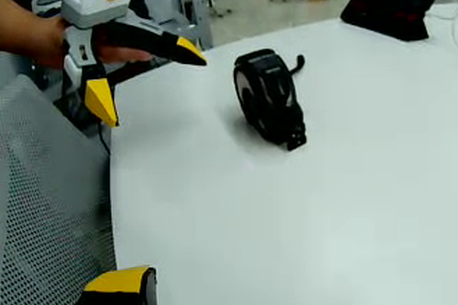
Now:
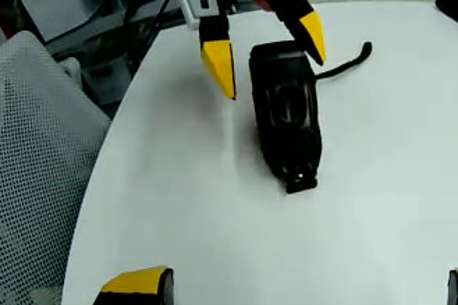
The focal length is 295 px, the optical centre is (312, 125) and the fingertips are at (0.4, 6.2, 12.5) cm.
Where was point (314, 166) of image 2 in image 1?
[302, 128]
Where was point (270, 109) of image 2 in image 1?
[266, 91]
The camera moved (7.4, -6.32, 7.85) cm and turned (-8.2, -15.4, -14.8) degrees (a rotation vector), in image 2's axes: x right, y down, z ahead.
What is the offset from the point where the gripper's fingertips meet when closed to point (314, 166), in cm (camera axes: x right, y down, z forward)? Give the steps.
Same point in image 1: (302, 128)
Lens distortion: small
Without the rotation = (302, 128) rotated by (8.2, 15.4, 14.8) degrees = (387, 93)
Disparity in x = 387 − 314 = 73 px
Pixels from centre = 387 − 312 = 75 px
Depth = (focal length × move right − pixels from centre × move ahead) ÷ disparity = (295 × 7.4 − 75 × 7.85) ÷ 73 = (2183 − 588.75) ÷ 73 = 1594.25 ÷ 73 = 21.8 cm
Right of the camera = (x − centre x) × depth ÷ focal length = (314 − 312) × 21.8 ÷ 295 = 0.1 cm
Down from the camera = (y − centre y) × depth ÷ focal length = (166 − 125) × 21.8 ÷ 295 = 3.0 cm
Offset = (right, down, depth) − fingertips = (0.1, 3.0, 21.8) − (0.4, 6.2, 12.5) = (-0.3, -3.2, 9.3) cm
If I closed now, would that point be between the fingertips? no
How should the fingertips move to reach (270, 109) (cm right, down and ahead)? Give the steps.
Same point in image 1: (266, 91)
Lens distortion: small
Without the rotation = (266, 91) rotated by (8.2, 15.4, 14.8) degrees = (361, 47)
Disparity in x = 361 − 270 = 91 px
Pixels from centre = 361 − 312 = 49 px
Depth = (focal length × move right − pixels from centre × move ahead) ÷ disparity = (295 × 7.4 − 49 × 7.85) ÷ 91 = (2183 − 384.65) ÷ 91 = 1798.35 ÷ 91 = 19.8 cm
Right of the camera = (x − centre x) × depth ÷ focal length = (270 − 312) × 19.8 ÷ 295 = -2.8 cm
Down from the camera = (y − centre y) × depth ÷ focal length = (109 − 125) × 19.8 ÷ 295 = -1.1 cm
Offset = (right, down, depth) − fingertips = (-2.8, -1.1, 19.8) − (0.4, 6.2, 12.5) = (-3.2, -7.3, 7.3) cm
If I closed now, would that point be between the fingertips? no
